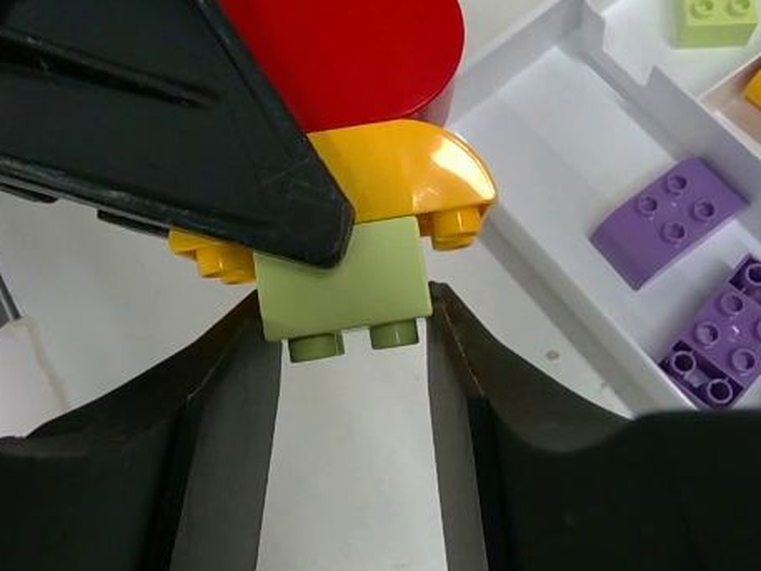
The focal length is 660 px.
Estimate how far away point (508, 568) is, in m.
0.064
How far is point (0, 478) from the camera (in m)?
0.044
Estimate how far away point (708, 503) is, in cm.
3.1
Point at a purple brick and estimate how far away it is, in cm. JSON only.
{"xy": [686, 202], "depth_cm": 28.3}
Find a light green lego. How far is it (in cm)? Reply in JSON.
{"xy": [716, 9], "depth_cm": 31.0}
